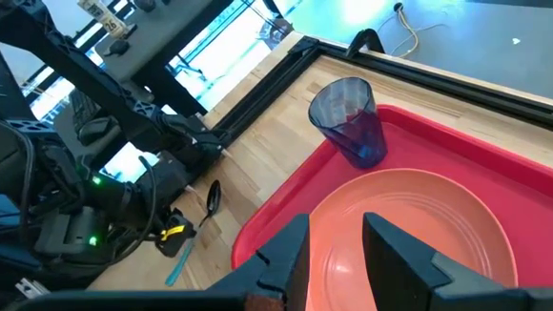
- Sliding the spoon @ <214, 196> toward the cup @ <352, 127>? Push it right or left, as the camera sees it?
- right
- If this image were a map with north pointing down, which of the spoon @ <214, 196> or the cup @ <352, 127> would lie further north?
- the spoon
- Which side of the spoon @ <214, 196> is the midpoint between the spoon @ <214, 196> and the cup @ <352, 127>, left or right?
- right
